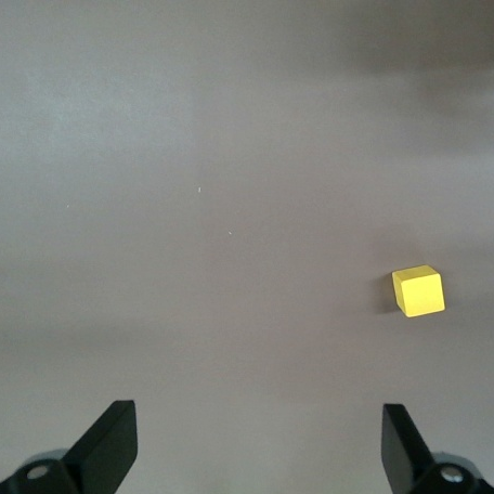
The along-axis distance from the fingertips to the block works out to 353 millimetres.
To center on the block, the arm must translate right.
